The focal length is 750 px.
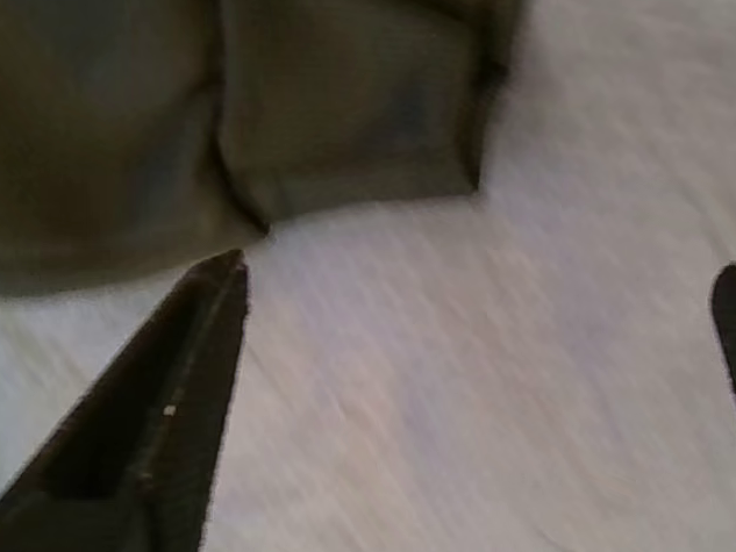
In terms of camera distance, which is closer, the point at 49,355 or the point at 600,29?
the point at 600,29

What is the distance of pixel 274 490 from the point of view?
231 millimetres

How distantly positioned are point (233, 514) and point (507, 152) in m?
0.145

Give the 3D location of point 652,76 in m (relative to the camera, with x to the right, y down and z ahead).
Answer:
(0.063, -0.044, 0.161)

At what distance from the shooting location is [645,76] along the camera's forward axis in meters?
0.161

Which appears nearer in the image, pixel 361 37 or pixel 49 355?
pixel 361 37

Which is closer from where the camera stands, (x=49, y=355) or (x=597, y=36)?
(x=597, y=36)

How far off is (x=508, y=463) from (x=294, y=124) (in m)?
0.107

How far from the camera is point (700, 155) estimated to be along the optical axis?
0.164 m

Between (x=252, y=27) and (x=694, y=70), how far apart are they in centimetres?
9.8

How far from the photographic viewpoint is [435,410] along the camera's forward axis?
204 mm

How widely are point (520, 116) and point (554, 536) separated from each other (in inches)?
4.68

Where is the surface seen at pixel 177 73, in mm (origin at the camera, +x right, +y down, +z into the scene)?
(-44, -47, 180)

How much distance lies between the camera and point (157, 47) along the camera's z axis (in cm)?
17.9

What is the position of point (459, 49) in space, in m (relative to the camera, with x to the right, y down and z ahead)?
(0.020, -0.049, 0.164)

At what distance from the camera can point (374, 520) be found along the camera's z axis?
0.224 metres

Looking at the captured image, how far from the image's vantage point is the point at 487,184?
178 millimetres

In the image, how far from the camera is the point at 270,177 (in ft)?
0.600

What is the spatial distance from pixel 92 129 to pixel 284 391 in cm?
8.6

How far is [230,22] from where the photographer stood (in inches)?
6.80

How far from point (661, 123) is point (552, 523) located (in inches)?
4.49
